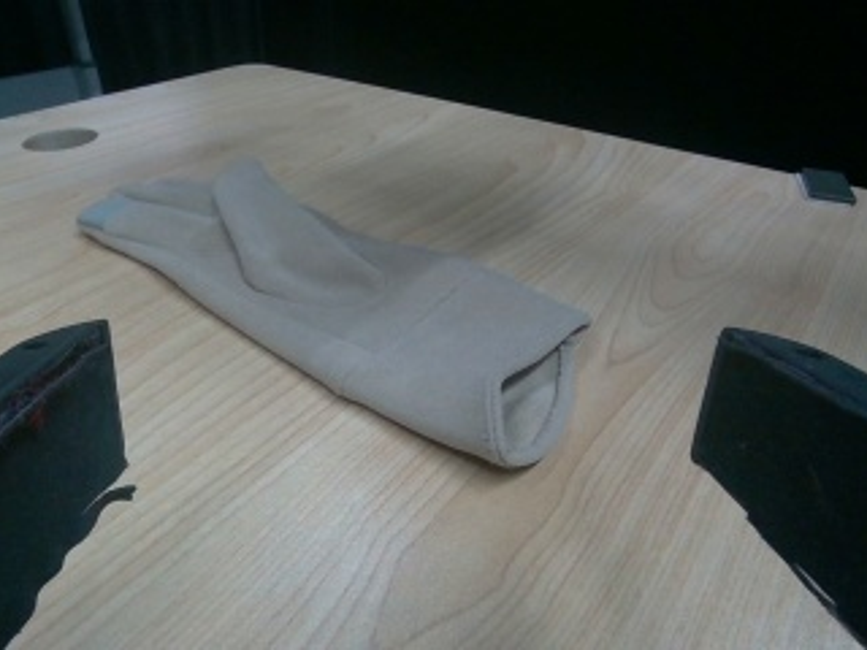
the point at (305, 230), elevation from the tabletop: 0.02 m
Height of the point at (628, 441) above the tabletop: 0.00 m
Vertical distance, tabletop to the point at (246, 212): 0.02 m
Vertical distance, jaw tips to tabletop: 0.06 m
